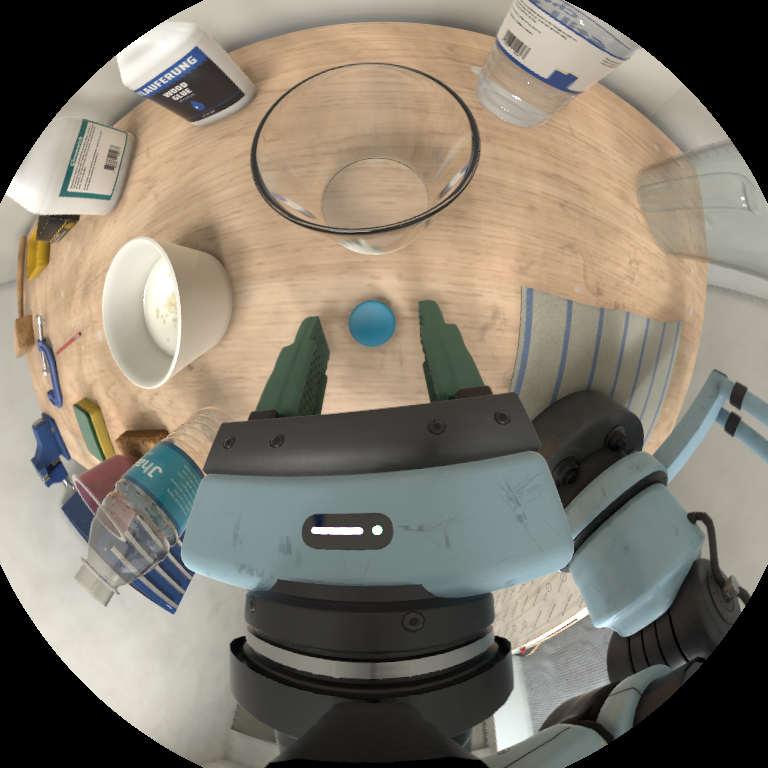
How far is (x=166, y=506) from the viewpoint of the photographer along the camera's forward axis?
0.102 meters

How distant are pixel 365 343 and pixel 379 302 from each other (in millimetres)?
28

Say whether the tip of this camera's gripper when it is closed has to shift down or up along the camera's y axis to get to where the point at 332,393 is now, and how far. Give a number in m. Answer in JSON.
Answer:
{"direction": "down", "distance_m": 0.041}

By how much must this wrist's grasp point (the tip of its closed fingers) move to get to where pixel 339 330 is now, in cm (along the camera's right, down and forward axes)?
(-2.3, -0.3, 2.2)

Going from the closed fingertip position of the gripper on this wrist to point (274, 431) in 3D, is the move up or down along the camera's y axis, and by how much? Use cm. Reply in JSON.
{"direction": "down", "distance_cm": 4.7}

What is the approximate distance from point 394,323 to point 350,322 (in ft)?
0.090

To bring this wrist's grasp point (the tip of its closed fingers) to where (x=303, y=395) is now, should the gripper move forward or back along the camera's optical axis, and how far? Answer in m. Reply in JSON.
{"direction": "back", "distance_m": 0.042}

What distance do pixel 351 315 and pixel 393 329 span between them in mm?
28

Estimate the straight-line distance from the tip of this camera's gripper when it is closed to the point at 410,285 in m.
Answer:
0.041

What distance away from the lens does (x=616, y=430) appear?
0.143 m

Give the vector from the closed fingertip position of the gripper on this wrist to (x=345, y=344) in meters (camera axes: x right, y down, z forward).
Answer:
(-0.019, 0.006, 0.025)

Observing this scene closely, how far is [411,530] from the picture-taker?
0.144ft

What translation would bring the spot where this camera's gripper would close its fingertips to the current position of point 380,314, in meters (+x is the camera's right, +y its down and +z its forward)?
(0.005, -0.009, 0.004)

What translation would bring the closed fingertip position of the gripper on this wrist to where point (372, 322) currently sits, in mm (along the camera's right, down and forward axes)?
(0, -5, 6)

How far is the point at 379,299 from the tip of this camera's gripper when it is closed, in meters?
0.026

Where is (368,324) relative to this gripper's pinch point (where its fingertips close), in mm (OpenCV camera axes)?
(-2, -4, 7)

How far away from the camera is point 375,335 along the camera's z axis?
0.159 metres

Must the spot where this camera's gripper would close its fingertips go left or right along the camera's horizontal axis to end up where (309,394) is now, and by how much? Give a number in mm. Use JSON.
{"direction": "left", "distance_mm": 27}

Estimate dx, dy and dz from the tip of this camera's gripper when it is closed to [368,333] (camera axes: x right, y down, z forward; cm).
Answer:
(-0.2, 0.2, 0.9)

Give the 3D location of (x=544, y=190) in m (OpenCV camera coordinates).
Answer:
(0.119, -0.144, 0.124)
